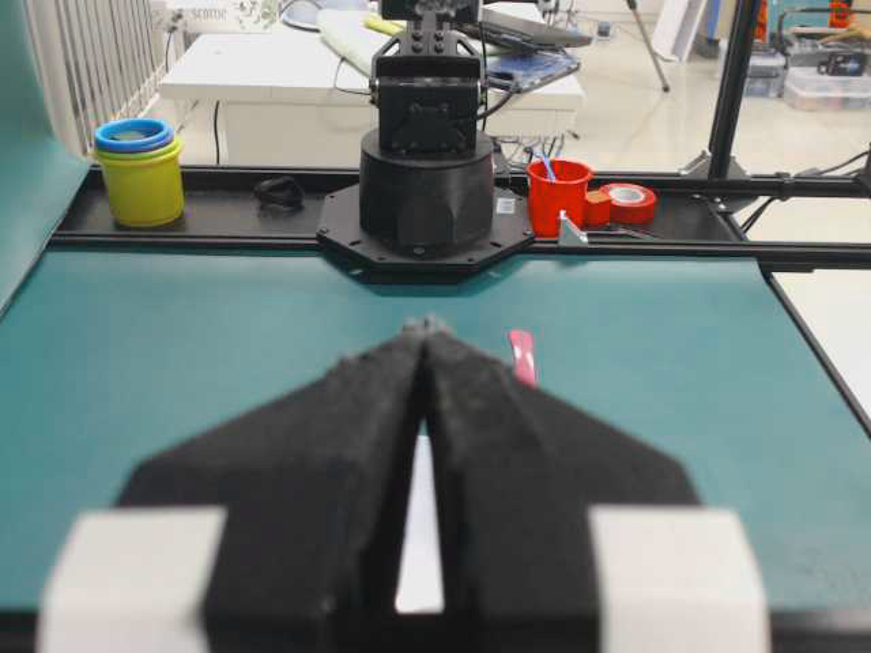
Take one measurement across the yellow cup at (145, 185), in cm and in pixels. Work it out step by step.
True span ≈ 7.1 cm
Edges: (106, 191), (180, 180)
Apparent span = sqrt((180 - 106)^2 + (191 - 180)^2) = 75 px
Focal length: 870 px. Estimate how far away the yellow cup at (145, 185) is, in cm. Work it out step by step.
Depth = focal length * true span / apparent span = 870 * 7.1 / 75 = 82.4 cm
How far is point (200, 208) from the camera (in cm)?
89.4
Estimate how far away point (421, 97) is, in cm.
71.1
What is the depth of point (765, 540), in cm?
52.0
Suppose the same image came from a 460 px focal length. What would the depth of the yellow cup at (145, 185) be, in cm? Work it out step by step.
Depth = focal length * true span / apparent span = 460 * 7.1 / 75 = 43.5 cm
